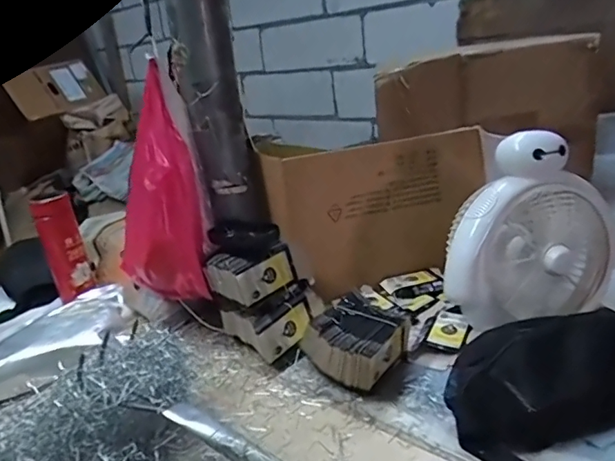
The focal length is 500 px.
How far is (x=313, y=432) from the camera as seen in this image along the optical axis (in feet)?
1.867

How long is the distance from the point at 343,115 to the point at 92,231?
4.906ft

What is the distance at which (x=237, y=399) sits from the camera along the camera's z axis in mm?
639

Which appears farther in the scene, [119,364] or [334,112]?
[334,112]

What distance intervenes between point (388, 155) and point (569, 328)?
37.3 centimetres

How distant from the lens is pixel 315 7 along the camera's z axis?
2166 millimetres

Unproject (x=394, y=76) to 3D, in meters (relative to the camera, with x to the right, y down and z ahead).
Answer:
(0.192, -0.340, 1.105)

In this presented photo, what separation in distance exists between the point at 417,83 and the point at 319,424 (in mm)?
797

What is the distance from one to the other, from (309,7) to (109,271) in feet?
5.529

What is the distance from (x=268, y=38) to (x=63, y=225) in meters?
1.744

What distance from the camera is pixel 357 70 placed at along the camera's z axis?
2033mm

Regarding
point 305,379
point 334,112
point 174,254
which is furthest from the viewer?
point 334,112

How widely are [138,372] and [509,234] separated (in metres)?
0.485

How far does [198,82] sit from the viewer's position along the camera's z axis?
0.727m

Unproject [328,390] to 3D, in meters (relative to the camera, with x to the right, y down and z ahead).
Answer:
(0.026, 0.201, 0.626)

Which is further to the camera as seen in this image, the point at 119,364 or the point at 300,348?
the point at 300,348

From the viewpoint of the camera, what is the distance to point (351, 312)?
2.186 ft

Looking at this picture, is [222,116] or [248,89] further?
[248,89]

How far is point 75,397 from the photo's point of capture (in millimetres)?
507

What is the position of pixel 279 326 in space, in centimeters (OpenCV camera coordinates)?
(-3.8, 13.2, 68.4)

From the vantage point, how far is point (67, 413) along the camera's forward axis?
0.501 m

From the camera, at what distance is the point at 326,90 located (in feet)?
7.306

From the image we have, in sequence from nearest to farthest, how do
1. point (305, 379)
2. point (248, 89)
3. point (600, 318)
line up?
point (600, 318)
point (305, 379)
point (248, 89)
